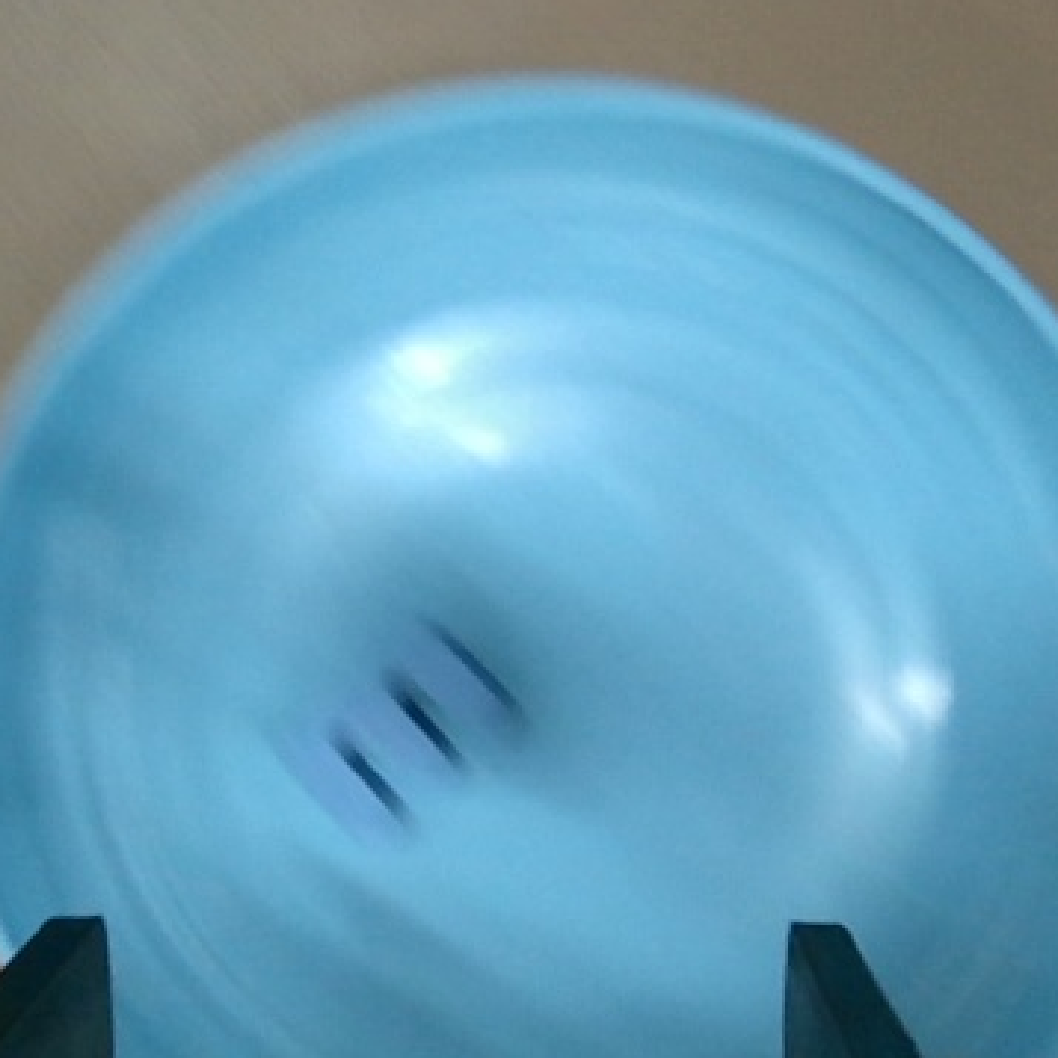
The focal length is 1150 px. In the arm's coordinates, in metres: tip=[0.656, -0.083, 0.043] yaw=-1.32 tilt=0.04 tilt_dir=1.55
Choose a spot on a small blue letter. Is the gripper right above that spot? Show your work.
Small blue letter: at (413, 721)
Where the gripper would land: (470, 884)
Offset right in the picture ≈ -0.009 m
Offset up in the picture ≈ 0.031 m
Picture right, in the arm's axes = (cos(yaw), sin(yaw)) = (cos(-1.32), sin(-1.32)) = (0.248, -0.969)
Picture up, in the arm's axes = (-sin(yaw), cos(yaw)) = (0.969, 0.248)
Move = offset right × picture right + offset up × picture up = -0.009 × (0.248, -0.969) + 0.031 × (0.969, 0.248) = (0.028, 0.016) m
Target = tip + move = (0.656, -0.083) + (0.028, 0.016) = (0.684, -0.067) m
Length of the move = √(0.028² + 0.016²) = 0.032 m
Lined up (within 0.02 m)? 0.032 ≥ 0.02, so no
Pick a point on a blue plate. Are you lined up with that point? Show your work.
Blue plate: at (896, 422)
Where the gripper would land: (470, 884)
Offset right in the picture ≈ 0.072 m
Offset up in the picture ≈ 0.080 m
Picture right, in the arm's axes = (cos(yaw), sin(yaw)) = (cos(-1.32), sin(-1.32)) = (0.248, -0.969)
Picture up, in the arm's axes = (-sin(yaw), cos(yaw)) = (0.969, 0.248)
Move = offset right × picture right + offset up × picture up = 0.072 × (0.248, -0.969) + 0.080 × (0.969, 0.248) = (0.095, -0.050) m
Target = tip + move = (0.656, -0.083) + (0.095, -0.050) = (0.751, -0.133) m
Length of the move = √(0.095² + (-0.050)²) = 0.107 m
Lined up (within 0.02 m)? 0.107 ≥ 0.02, so no
